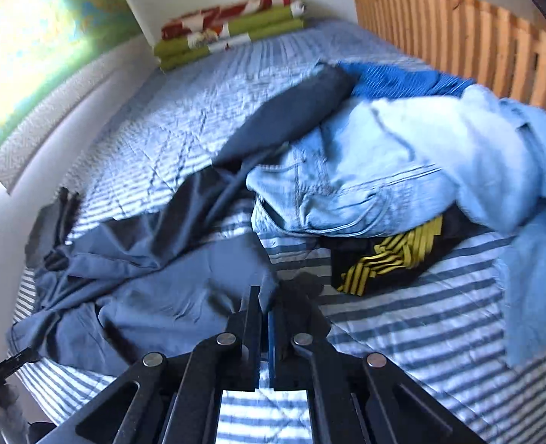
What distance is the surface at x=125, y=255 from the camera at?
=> 27.7 centimetres.
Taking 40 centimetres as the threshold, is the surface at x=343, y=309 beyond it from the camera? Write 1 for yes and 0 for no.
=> 0
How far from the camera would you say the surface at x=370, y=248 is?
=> 21.0 centimetres.
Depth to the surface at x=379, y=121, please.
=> 23.4 centimetres.
